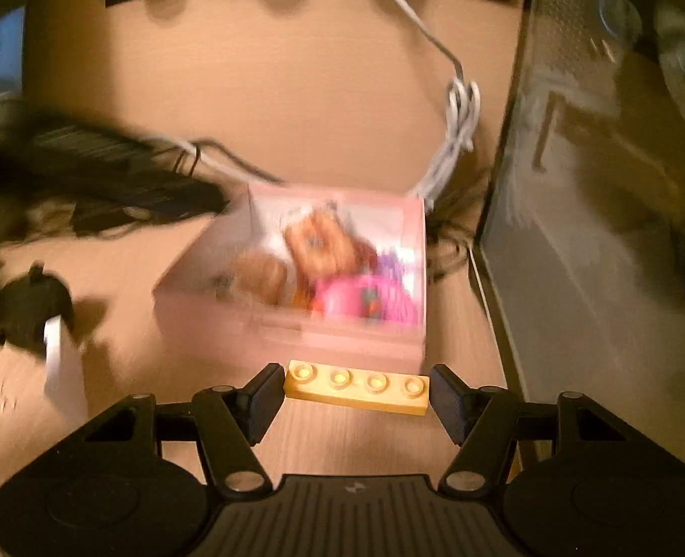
Let me check the distance from pixel x=407, y=27 to pixel x=541, y=291. I need it in inches. Digits only. Answer: 12.3
How far does pixel x=73, y=67 sit from pixel x=645, y=401 in inches? Digits only. Answer: 28.0
Depth check: which is nearer the camera, pixel x=73, y=67 or pixel x=349, y=275? Answer: pixel x=349, y=275
I want to know how far pixel x=645, y=401 is from the camera. I need it in inches. Digits only. Answer: 4.7
Which is more close to camera, pixel x=641, y=402 or pixel x=541, y=291? Answer: pixel x=641, y=402
distance camera pixel x=407, y=27
I need it in inches. Digits only. Answer: 13.6
What is the distance between the camera and pixel x=346, y=14 in inches? Digits only. Answer: 13.6
